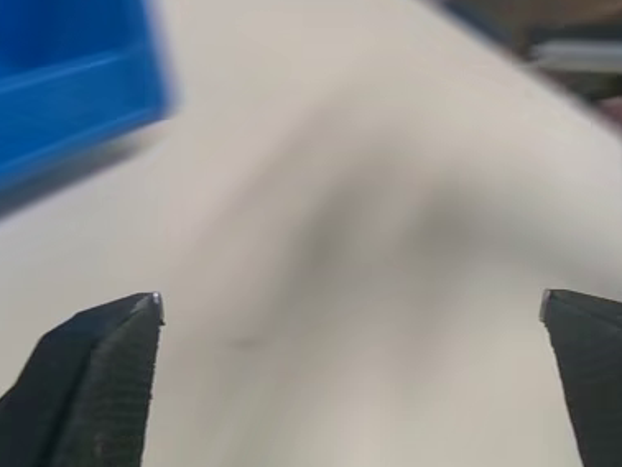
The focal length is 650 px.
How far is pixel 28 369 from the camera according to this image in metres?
0.07

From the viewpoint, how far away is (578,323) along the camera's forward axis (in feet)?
0.30

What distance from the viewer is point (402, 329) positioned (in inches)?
9.62

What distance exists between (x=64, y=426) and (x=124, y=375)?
1.9 centimetres

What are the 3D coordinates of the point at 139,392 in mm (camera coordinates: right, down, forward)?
(-24, 22, 88)

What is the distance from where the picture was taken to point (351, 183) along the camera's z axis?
0.30 m

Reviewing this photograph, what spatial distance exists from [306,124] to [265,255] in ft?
0.34

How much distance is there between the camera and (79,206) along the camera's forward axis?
21.3 cm

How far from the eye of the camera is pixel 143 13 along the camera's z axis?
0.747 feet

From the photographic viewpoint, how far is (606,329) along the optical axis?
0.08 m

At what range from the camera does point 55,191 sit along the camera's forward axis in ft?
0.70

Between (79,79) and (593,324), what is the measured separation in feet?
0.52

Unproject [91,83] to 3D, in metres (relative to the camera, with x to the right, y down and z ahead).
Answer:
(-0.065, -0.045, 0.193)

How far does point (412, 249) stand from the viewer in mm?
287

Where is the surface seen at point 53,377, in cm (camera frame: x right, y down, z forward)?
(-2.8, 1.6, 7.0)
